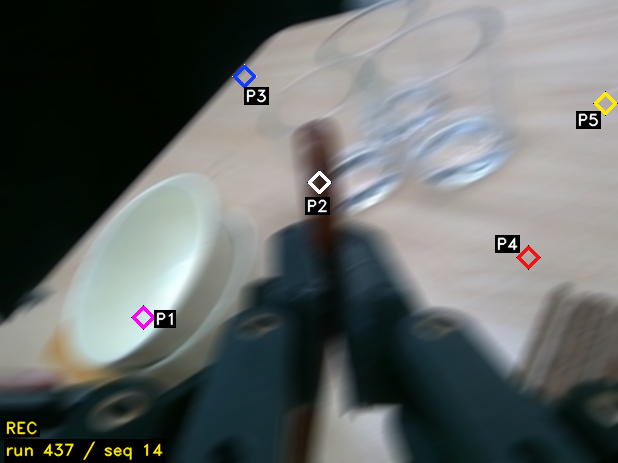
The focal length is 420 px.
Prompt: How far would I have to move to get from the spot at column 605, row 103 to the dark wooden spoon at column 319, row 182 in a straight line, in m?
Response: The segment joining the spot at column 605, row 103 and the dark wooden spoon at column 319, row 182 has a length of 0.263 m.

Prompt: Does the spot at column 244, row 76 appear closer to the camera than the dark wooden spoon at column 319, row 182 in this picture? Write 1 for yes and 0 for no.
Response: 0

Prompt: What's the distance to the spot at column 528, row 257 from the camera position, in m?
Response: The depth of the spot at column 528, row 257 is 0.227 m.

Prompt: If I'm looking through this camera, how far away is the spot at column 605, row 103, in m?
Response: The depth of the spot at column 605, row 103 is 0.268 m.

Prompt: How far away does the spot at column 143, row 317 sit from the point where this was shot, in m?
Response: From the lens, the spot at column 143, row 317 is about 0.274 m away.

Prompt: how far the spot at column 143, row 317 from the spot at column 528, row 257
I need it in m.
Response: A straight line from the spot at column 143, row 317 to the spot at column 528, row 257 would be 0.234 m long.

